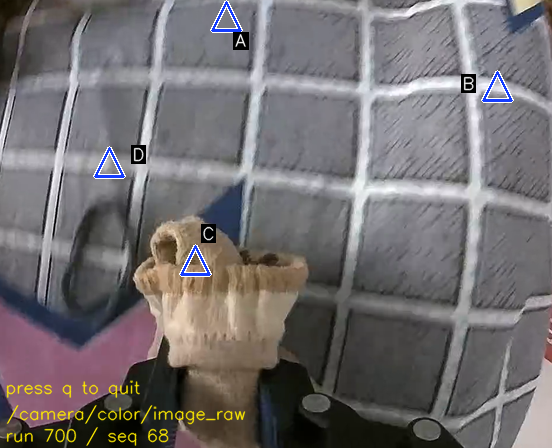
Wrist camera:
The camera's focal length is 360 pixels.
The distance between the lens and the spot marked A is 134 mm.
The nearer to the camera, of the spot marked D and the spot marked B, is the spot marked B.
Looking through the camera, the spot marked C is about 100 mm away.
